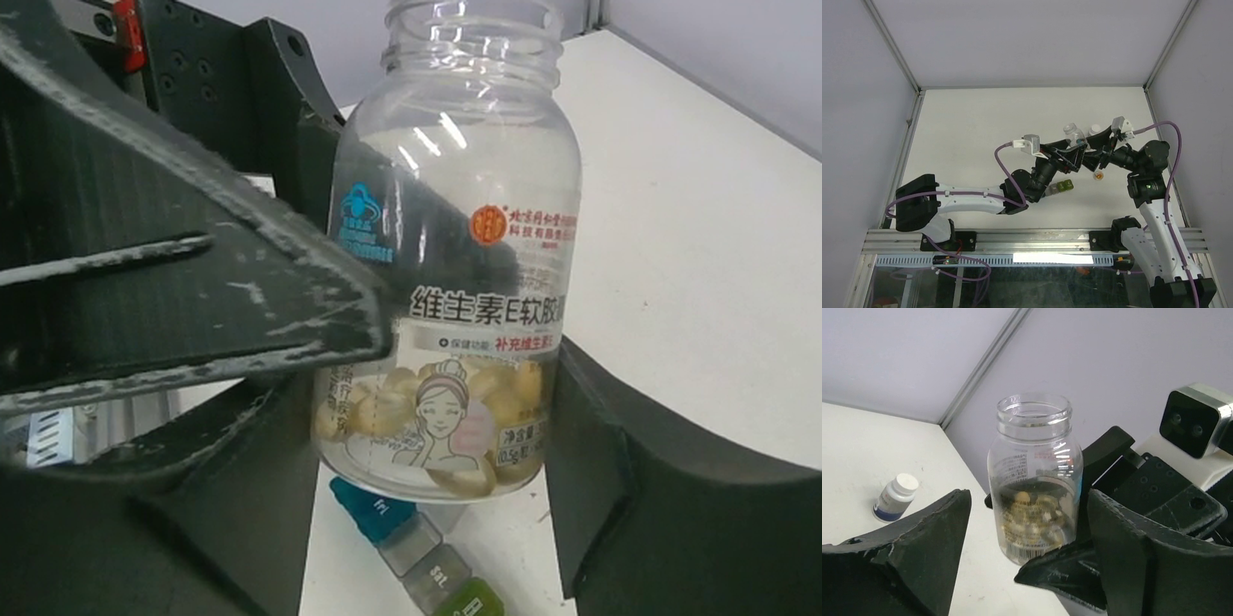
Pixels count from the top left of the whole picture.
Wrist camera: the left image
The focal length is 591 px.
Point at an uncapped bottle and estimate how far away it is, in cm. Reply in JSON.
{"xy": [459, 207], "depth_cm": 10.1}
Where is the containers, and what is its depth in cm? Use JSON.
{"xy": [408, 539], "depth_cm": 38.6}
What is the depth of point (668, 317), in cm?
51.8
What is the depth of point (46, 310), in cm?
10.8
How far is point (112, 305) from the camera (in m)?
0.103
